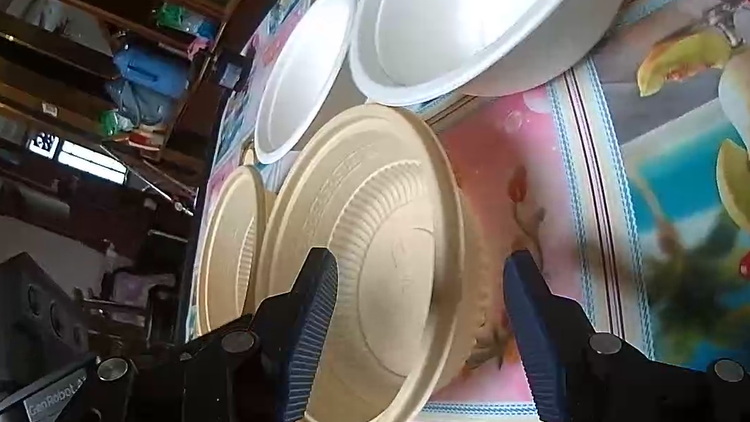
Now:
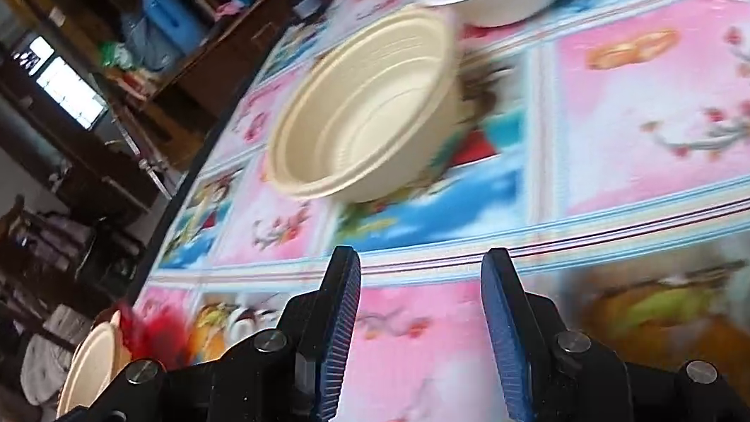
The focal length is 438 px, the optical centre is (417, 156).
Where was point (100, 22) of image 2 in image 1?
[91, 96]
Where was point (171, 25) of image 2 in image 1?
[152, 80]
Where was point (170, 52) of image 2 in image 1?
[162, 102]
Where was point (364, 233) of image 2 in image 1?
hidden
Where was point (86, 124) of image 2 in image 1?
[119, 180]
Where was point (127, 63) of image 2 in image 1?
[128, 125]
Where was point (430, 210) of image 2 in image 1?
hidden
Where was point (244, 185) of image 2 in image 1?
hidden
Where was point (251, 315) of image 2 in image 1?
out of view
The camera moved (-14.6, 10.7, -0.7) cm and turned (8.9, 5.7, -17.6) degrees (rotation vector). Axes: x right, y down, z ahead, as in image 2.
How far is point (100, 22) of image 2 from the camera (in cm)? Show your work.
In image 1: (91, 96)
Lens distortion: too large to triangulate
Depth by eye: about 173.1 cm
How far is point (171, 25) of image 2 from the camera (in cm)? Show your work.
In image 1: (152, 80)
Lens distortion: too large to triangulate
Depth by eye: about 154.0 cm
